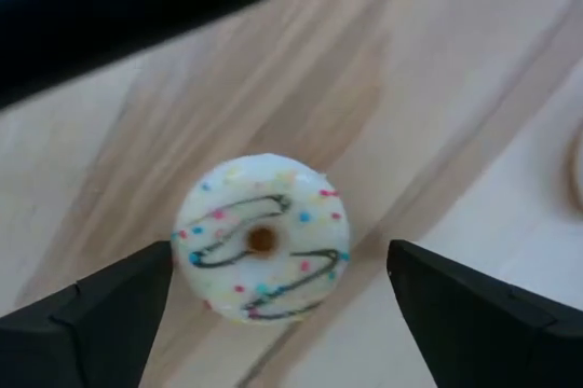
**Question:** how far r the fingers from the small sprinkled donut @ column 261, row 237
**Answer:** Estimated at 1.6 centimetres.

